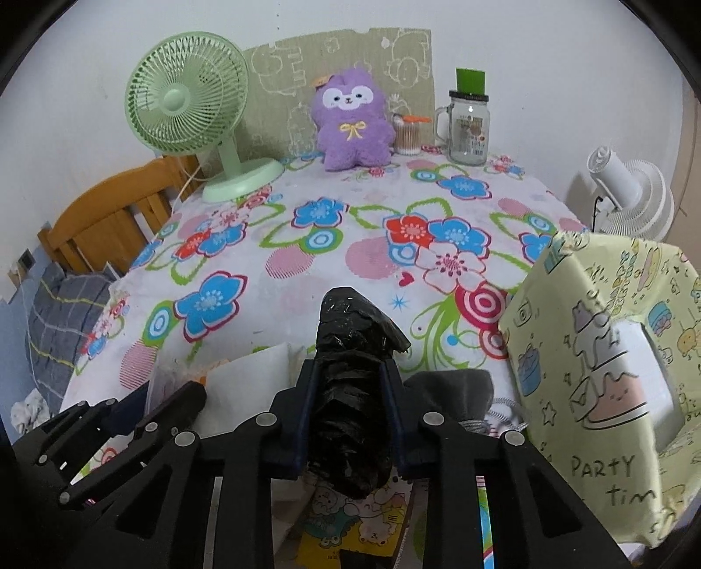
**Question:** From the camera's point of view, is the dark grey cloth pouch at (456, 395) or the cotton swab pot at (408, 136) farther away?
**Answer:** the cotton swab pot

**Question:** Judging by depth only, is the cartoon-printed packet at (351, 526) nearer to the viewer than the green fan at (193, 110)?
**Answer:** yes

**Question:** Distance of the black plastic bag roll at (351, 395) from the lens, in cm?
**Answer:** 10.5 centimetres

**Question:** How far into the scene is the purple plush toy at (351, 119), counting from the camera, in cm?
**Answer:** 38.4 centimetres

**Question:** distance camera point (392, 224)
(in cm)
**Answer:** 30.0 centimetres

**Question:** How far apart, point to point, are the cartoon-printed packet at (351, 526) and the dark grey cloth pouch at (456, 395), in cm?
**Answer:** 8.7 centimetres

